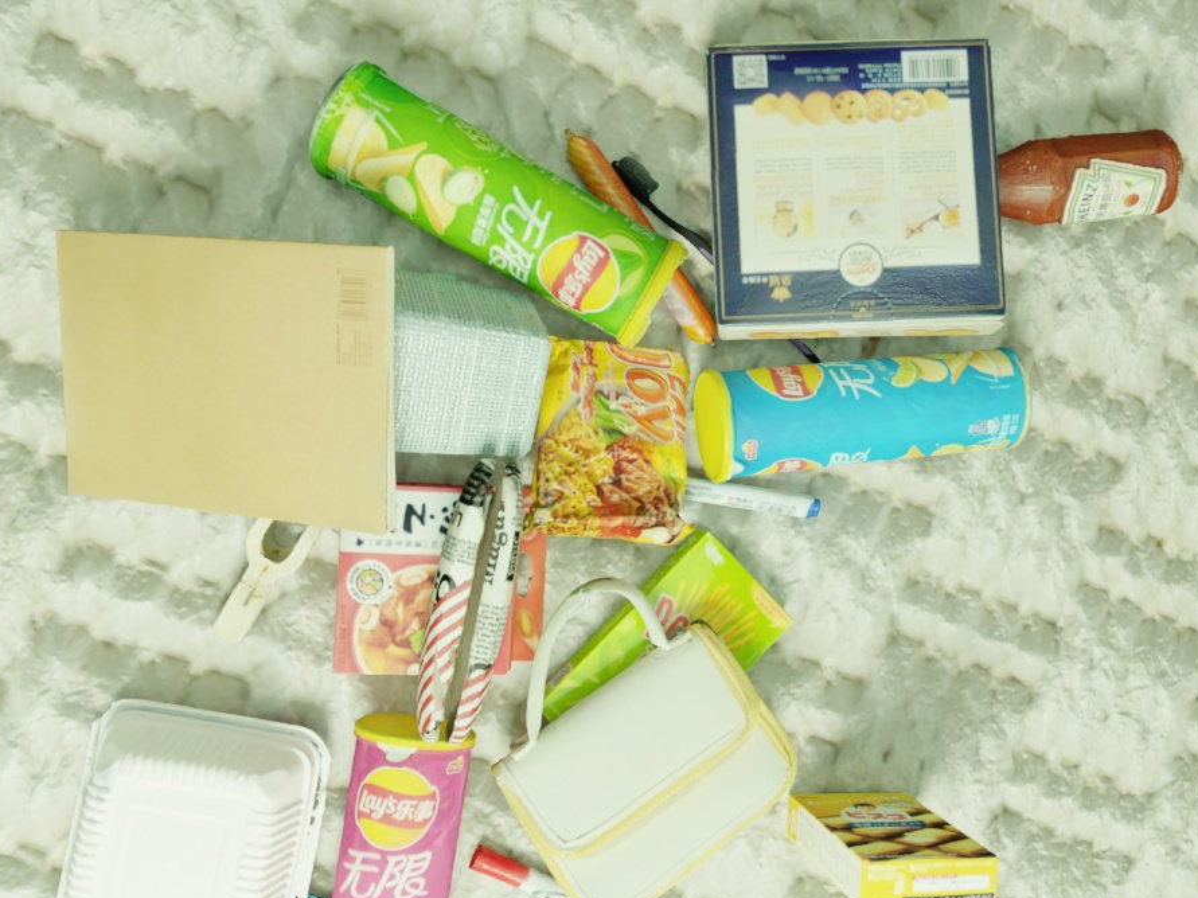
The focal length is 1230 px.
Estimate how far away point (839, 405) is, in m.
0.765
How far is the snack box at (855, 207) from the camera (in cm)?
77.7
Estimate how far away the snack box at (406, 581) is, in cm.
74.6
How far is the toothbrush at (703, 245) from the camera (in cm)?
80.2
